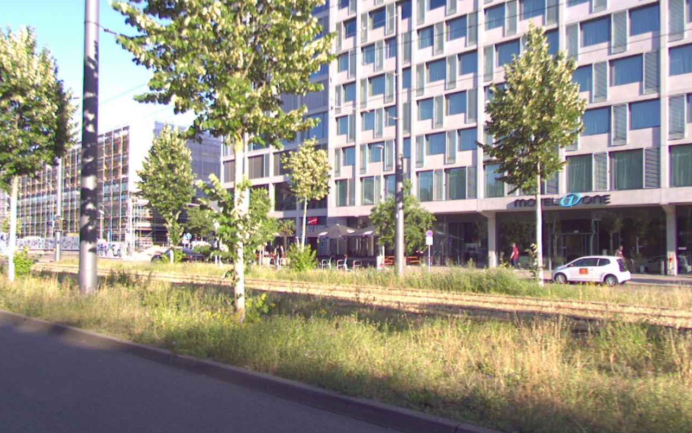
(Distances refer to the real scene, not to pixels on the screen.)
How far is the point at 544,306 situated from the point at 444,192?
3044 cm

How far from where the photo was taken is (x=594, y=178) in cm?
3519

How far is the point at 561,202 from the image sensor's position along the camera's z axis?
36.2 meters

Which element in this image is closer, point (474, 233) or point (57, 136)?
point (57, 136)

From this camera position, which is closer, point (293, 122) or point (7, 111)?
point (293, 122)

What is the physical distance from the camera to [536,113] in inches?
633

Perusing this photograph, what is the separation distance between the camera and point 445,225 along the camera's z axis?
145 feet

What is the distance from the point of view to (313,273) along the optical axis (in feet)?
65.6

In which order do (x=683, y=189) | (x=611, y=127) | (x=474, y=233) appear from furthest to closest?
(x=474, y=233), (x=611, y=127), (x=683, y=189)

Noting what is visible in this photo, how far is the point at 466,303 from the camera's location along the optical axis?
12602 mm

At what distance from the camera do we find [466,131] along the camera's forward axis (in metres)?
41.3

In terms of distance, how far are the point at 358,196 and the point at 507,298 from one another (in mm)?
33309

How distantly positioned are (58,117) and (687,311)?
53.6 feet

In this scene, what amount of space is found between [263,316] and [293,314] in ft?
3.22

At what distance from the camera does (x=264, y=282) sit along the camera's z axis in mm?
19289

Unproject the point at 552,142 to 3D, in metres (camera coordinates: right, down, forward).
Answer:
(5.85, -2.03, 15.83)

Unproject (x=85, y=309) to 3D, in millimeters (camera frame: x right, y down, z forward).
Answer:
(-4542, 1573, 9171)

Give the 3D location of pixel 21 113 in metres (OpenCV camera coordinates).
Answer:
(-8.70, -2.70, 14.12)

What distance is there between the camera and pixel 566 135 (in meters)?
15.6

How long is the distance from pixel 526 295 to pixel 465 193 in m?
26.6

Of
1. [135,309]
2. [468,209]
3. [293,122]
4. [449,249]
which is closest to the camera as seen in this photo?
[293,122]

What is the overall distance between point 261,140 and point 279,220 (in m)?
49.5
